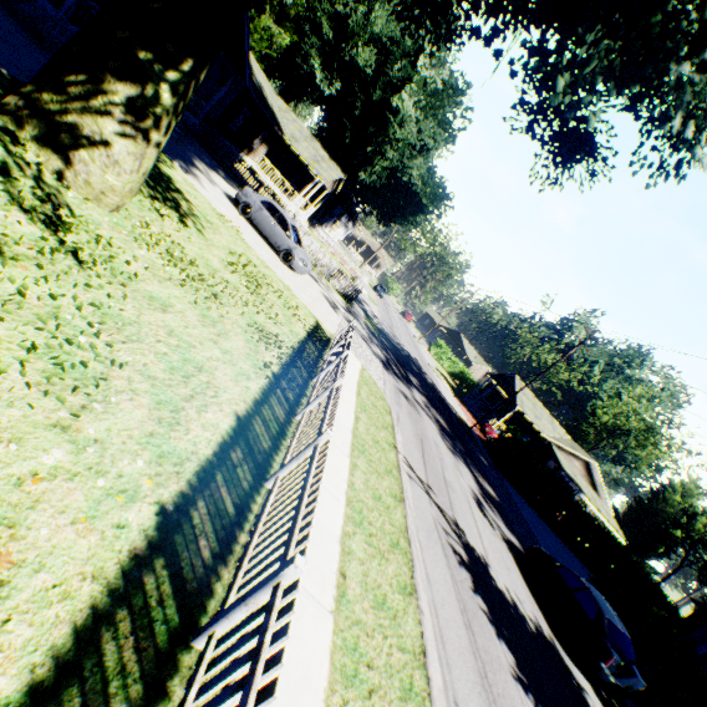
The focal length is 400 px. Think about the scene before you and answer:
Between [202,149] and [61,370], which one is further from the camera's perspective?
[202,149]

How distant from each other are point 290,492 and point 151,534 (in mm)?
1672

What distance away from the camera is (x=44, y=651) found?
9.09 ft

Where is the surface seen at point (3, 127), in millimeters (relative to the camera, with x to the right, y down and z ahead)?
(-6335, -4086, 7055)

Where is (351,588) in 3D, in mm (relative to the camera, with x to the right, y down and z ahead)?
(-29, 3366, 5811)

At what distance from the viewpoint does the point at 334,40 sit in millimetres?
37020

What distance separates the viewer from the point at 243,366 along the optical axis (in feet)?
26.7

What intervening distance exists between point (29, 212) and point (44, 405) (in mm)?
3748

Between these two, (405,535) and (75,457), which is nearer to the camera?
(75,457)

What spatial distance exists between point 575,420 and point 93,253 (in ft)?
280

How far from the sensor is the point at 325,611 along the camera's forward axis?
16.6 ft

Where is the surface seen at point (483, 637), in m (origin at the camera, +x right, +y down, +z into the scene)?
(2.68, 5.86, 8.39)

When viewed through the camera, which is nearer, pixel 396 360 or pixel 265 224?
pixel 265 224

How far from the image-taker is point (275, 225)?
1869cm

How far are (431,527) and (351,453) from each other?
3.22m

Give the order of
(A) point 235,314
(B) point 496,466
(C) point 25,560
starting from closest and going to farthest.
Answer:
(C) point 25,560
(A) point 235,314
(B) point 496,466

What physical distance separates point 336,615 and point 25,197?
7.57m

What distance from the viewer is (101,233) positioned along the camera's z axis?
7267 mm

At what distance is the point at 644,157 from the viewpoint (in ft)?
59.4

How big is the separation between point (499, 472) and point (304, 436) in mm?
26554

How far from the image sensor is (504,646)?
8924mm

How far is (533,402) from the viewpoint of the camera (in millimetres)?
45543

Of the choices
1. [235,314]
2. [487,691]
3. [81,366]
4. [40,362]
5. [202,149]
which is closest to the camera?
[40,362]
